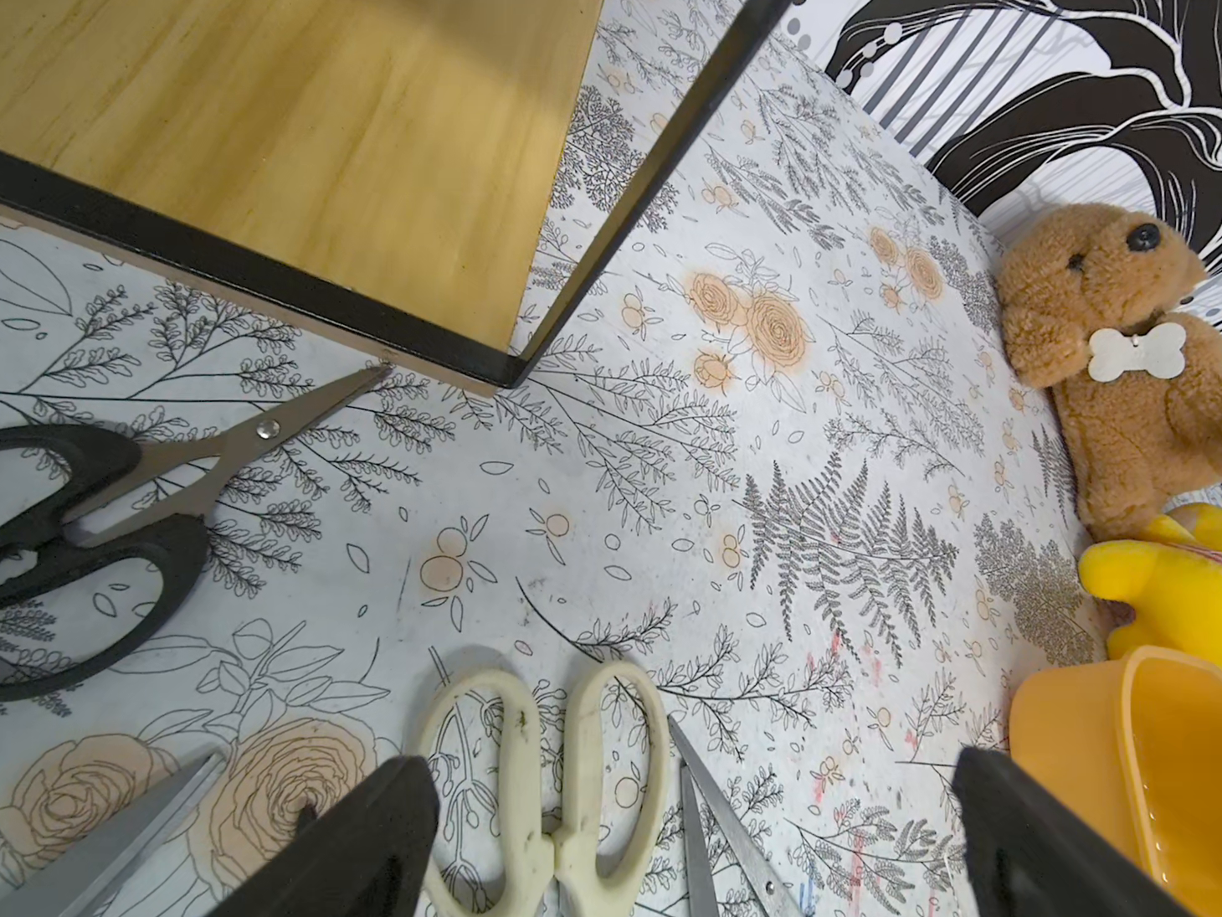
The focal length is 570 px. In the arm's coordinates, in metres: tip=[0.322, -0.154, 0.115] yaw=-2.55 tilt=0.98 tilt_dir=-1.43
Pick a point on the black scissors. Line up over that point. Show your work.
Black scissors: at (163, 534)
Spot straight below the gripper: (508, 742)
Offset right in the picture ≈ -0.094 m
Offset up in the picture ≈ 0.047 m
Picture right, in the arm's axes = (cos(yaw), sin(yaw)) = (cos(-2.55), sin(-2.55)) = (-0.830, -0.558)
Picture up, in the arm's axes = (-sin(yaw), cos(yaw)) = (0.558, -0.830)
Move = offset right · picture right + offset up · picture up = -0.094 · (-0.830, -0.558) + 0.047 · (0.558, -0.830) = (0.104, 0.013) m
New position = tip + move = (0.322, -0.154) + (0.104, 0.013) = (0.426, -0.141) m
Distance to move = √(0.104² + 0.013²) = 0.105 m
Lined up already (within 0.02 m)? 0.105 ≥ 0.02, so no
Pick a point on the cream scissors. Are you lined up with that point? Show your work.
Cream scissors: at (536, 856)
Spot straight below the gripper: (508, 742)
Offset right in the picture ≈ 0.012 m
Offset up in the picture ≈ -0.029 m
Picture right, in the arm's axes = (cos(yaw), sin(yaw)) = (cos(-2.55), sin(-2.55)) = (-0.830, -0.558)
Picture up, in the arm's axes = (-sin(yaw), cos(yaw)) = (0.558, -0.830)
Move = offset right · picture right + offset up · picture up = 0.012 · (-0.830, -0.558) + (-0.029) · (0.558, -0.830) = (-0.026, 0.017) m
New position = tip + move = (0.322, -0.154) + (-0.026, 0.017) = (0.296, -0.137) m
Distance to move = √((-0.026)² + 0.017²) = 0.031 m
Lined up (within 0.02 m)? 0.031 ≥ 0.02, so no
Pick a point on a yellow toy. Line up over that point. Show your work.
Yellow toy: at (1212, 580)
Spot straight below the gripper: (508, 742)
Offset right in the picture ≈ 0.404 m
Offset up in the picture ≈ 0.074 m
Picture right, in the arm's axes = (cos(yaw), sin(yaw)) = (cos(-2.55), sin(-2.55)) = (-0.830, -0.558)
Picture up, in the arm's axes = (-sin(yaw), cos(yaw)) = (0.558, -0.830)
Move = offset right · picture right + offset up · picture up = 0.404 · (-0.830, -0.558) + 0.074 · (0.558, -0.830) = (-0.294, -0.287) m
New position = tip + move = (0.322, -0.154) + (-0.294, -0.287) = (0.028, -0.441) m
Distance to move = √((-0.294)² + (-0.287)²) = 0.411 m
Lined up already (within 0.02 m)? 0.411 ≥ 0.02, so no
